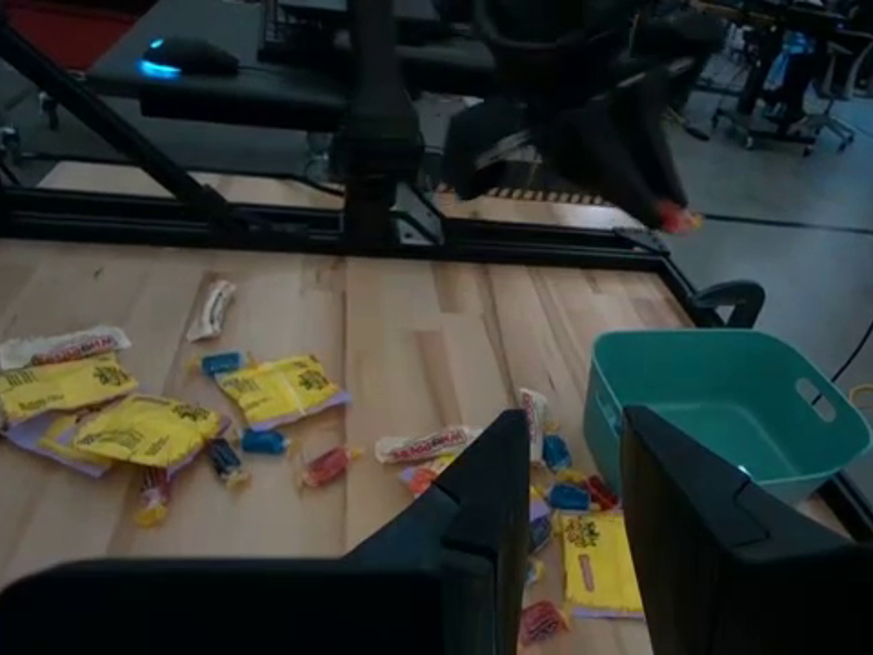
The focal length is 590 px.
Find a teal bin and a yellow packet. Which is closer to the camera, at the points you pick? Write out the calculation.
Teal bin: at (726, 381), depth ≈ 55.5 cm
Yellow packet: at (68, 384), depth ≈ 41.6 cm
Comparison: 41.6 < 55.5
Answer: yellow packet
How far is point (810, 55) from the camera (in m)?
4.289
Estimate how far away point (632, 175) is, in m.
0.330
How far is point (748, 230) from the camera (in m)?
3.149
